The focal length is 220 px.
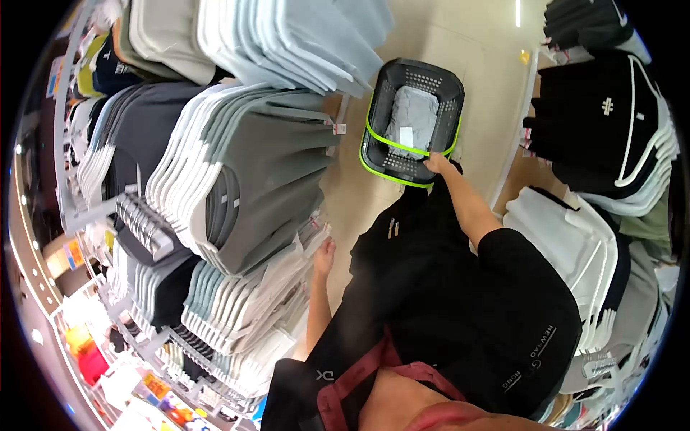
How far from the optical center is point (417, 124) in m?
1.197

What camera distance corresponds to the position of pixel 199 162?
0.328m

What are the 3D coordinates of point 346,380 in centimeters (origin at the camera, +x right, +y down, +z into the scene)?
(-0.4, 17.8, 18.4)

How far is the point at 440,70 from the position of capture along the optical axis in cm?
74.5

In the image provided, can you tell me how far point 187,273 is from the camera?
1.780 feet

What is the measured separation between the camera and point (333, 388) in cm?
17.2

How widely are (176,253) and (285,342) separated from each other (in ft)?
2.365

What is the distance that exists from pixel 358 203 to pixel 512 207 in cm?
101.2

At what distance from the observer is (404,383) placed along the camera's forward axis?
0.175 meters

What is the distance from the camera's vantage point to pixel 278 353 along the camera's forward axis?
2.892 ft

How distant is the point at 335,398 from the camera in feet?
0.531

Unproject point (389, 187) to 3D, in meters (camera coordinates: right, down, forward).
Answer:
(0.262, -0.160, 1.441)

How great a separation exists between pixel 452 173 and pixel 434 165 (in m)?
0.097

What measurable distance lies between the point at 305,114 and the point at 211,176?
0.917 ft

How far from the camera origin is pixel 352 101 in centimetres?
130.2

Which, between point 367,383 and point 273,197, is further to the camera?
point 273,197

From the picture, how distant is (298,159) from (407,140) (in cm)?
75.9

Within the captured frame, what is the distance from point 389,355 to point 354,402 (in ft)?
0.247

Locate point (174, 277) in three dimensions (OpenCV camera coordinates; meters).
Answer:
(-0.540, 0.203, 0.500)
